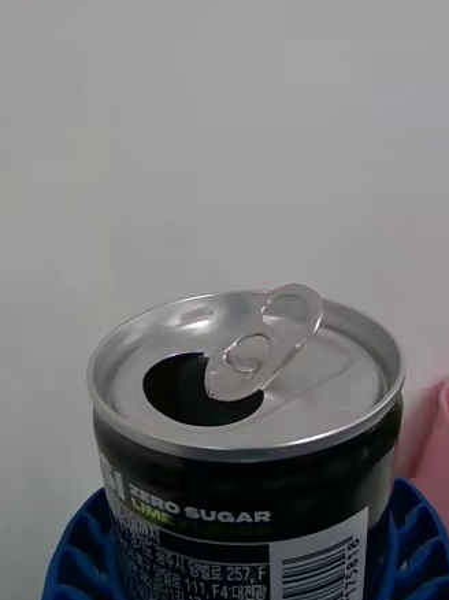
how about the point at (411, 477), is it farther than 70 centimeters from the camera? Nope.
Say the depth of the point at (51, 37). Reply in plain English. Depth: 21.0 centimeters.
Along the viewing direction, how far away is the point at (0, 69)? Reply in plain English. Roughly 20.5 centimeters.
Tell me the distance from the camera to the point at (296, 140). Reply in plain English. About 28.5 centimeters from the camera.
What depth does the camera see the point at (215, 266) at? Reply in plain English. It's about 28.8 centimeters away.
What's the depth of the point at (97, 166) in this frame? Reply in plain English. Its depth is about 23.7 centimeters.
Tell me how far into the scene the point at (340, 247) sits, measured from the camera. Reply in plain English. Maybe 33.1 centimeters.
